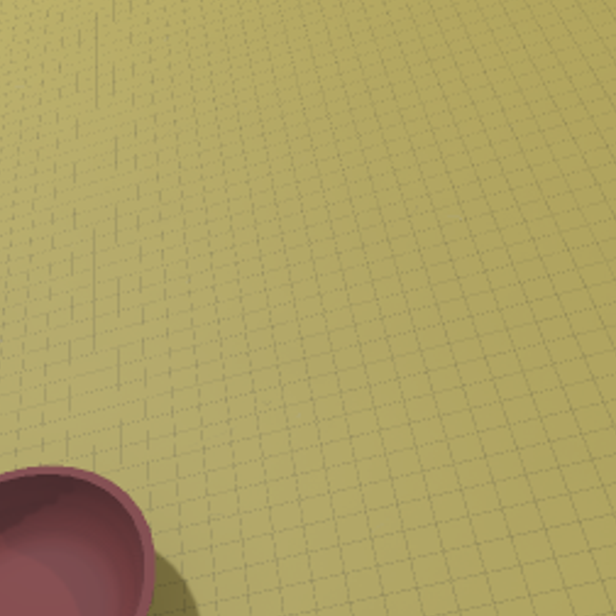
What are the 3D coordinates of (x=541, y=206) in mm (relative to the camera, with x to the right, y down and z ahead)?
(77, -33, 341)

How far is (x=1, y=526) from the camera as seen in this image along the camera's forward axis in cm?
28.4

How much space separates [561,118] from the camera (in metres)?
0.37

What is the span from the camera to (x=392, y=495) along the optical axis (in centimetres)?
27.4

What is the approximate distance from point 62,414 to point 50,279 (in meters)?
0.07

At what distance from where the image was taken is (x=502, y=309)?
1.027ft

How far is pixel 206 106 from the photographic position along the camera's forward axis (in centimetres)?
42.8

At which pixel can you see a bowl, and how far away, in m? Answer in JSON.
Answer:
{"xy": [8, 609], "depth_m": 0.268}

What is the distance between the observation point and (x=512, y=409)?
0.29 m

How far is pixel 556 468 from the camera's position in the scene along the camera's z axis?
0.883 feet

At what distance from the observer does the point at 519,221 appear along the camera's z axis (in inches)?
13.33

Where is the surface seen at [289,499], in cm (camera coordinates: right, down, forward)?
(-0.5, 5.4, 28.0)
